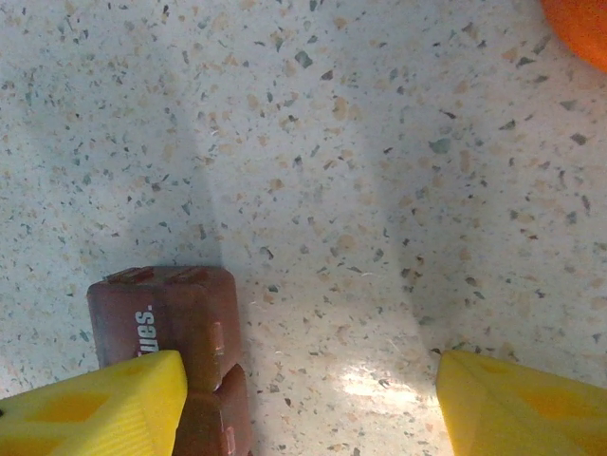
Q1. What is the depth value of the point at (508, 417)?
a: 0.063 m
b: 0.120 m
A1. a

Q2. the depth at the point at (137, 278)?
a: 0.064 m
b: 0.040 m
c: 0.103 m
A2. c

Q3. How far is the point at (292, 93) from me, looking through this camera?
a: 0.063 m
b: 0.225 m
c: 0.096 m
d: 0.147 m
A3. c

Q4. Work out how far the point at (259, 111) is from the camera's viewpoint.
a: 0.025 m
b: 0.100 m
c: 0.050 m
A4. b

